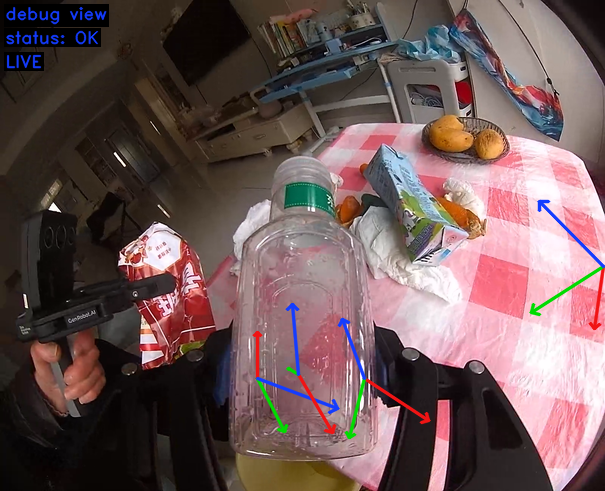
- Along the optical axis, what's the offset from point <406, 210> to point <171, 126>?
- 118.7 in
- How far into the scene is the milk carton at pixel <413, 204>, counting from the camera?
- 6.8 in
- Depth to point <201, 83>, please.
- 73.1 in
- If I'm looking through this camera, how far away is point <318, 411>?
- 2.5 in
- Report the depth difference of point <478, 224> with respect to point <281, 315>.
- 3.6 in
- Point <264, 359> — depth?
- 2.9 in
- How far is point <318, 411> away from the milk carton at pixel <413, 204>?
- 6.5 in
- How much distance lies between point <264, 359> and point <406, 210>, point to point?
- 5.9 in
